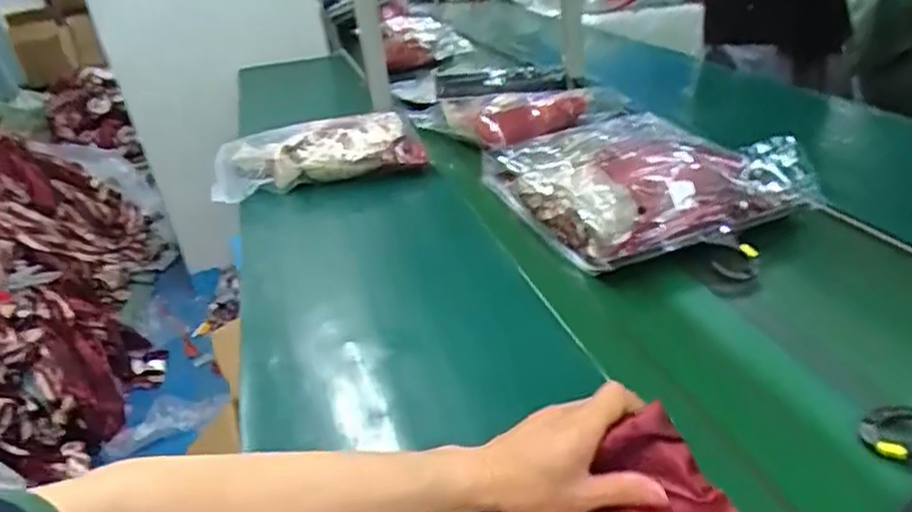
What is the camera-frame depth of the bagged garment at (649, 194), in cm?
92.5
